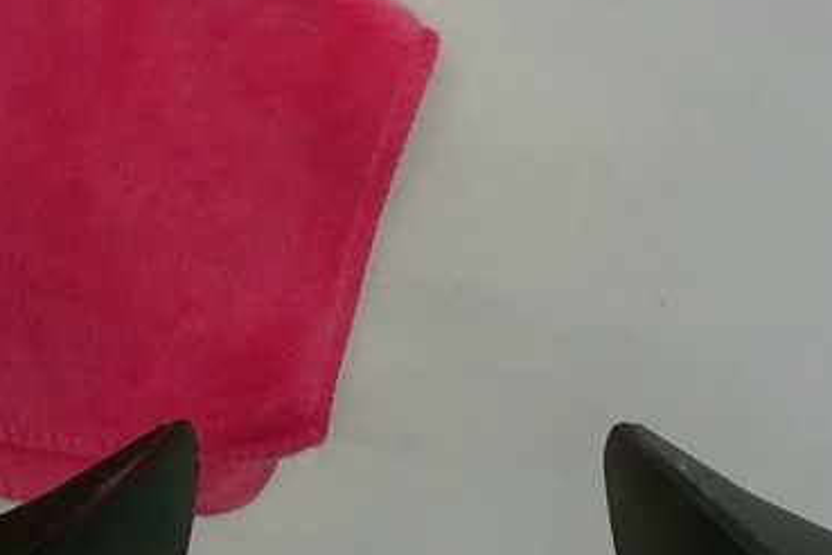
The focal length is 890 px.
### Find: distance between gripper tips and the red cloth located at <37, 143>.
119 mm

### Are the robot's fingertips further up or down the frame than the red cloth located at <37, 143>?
down

